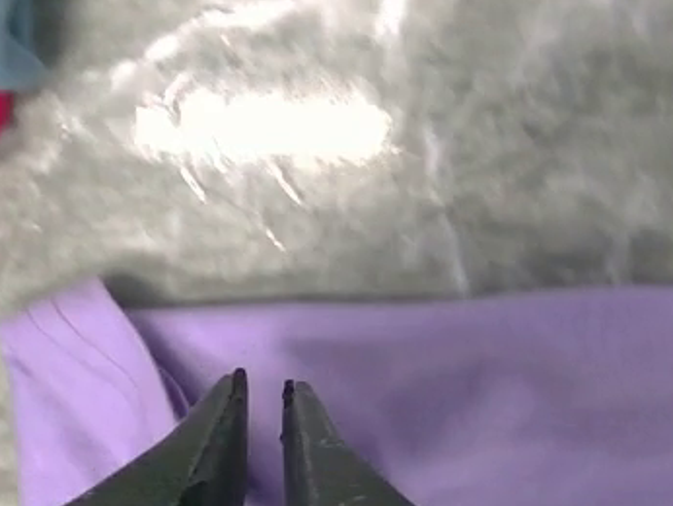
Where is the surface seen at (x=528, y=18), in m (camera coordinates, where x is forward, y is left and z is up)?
(0.167, -0.040, 0.049)

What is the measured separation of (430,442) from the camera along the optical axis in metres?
0.180

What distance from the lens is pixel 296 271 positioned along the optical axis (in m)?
0.182

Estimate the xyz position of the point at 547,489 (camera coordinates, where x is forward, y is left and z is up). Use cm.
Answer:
(17.8, -5.0, -5.6)

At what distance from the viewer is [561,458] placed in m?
0.177

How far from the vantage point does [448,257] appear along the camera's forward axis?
0.579 ft

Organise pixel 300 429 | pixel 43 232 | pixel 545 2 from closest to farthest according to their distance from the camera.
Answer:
pixel 300 429 → pixel 545 2 → pixel 43 232

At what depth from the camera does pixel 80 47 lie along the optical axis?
180 millimetres

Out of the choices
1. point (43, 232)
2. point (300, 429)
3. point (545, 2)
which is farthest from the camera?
point (43, 232)

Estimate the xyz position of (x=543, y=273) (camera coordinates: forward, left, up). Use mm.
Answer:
(174, -47, -5)

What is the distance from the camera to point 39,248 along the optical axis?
189 millimetres

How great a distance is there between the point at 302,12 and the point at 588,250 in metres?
0.082

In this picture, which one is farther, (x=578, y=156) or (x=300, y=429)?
(x=578, y=156)

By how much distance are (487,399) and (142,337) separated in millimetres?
84

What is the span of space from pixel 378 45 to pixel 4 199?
0.325ft

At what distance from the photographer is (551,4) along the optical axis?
166 mm

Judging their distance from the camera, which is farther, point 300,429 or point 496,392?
point 496,392

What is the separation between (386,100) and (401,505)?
0.355 feet

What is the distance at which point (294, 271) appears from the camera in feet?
0.596

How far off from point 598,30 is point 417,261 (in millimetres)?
62

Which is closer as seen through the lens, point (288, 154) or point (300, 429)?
point (300, 429)

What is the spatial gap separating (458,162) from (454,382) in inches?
1.99

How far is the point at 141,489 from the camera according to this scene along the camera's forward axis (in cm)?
8.7
